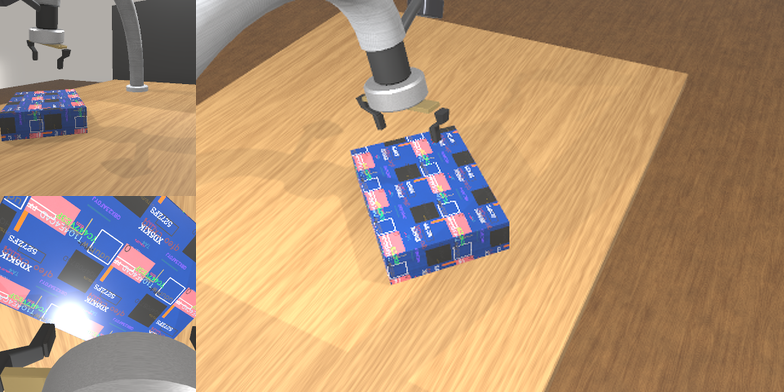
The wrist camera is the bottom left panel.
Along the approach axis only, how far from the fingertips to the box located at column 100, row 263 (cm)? Roughly 8.0 cm ahead of the tips.
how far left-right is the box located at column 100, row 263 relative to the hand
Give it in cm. Looks like 1.8 cm left.
